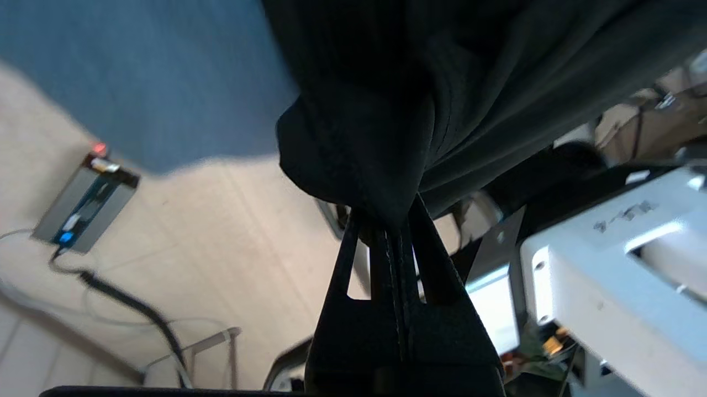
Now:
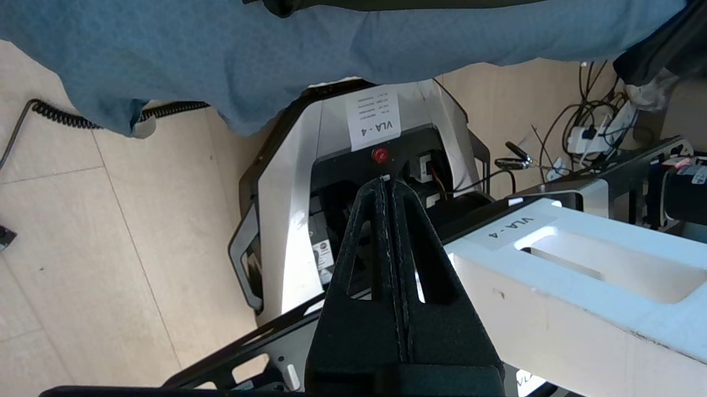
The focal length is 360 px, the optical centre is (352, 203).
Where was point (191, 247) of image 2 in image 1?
[281, 176]
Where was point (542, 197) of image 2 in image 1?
[676, 168]
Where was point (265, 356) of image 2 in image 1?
hidden
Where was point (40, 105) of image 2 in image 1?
hidden
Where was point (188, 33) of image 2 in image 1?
[258, 134]
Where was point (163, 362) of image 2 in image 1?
[271, 267]
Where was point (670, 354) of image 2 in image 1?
out of view
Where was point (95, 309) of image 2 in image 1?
[211, 230]
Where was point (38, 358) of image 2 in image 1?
[180, 265]
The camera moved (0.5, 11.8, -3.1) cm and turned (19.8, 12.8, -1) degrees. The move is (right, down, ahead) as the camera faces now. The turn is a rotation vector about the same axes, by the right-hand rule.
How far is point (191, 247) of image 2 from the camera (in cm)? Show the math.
In image 1: (281, 176)
Lens distortion: small
With the camera's turn undone = (281, 176) rotated by (-19.8, -12.8, 1) degrees = (186, 304)
Shift in y = 304 - 247 = 57 px
Pixels from centre = 304 - 203 = 101 px
Depth = (focal length · move down - pixels from centre · move ahead) / shift = (360 · 11.8 - 101 · (-3.1)) / 57 = (4248 - (-313.1)) / 57 = 4561.1 / 57 = 80.0 cm
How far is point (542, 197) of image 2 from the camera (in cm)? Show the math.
In image 1: (676, 168)
Lens distortion: small
With the camera's turn undone = (676, 168) rotated by (-19.8, -12.8, 1) degrees = (559, 295)
Shift in y = 295 - 197 = 98 px
Pixels from centre = 295 - 203 = 92 px
Depth = (focal length · move down - pixels from centre · move ahead) / shift = (360 · 11.8 - 92 · (-3.1)) / 98 = (4248 - (-285.2)) / 98 = 4533.2 / 98 = 46.3 cm
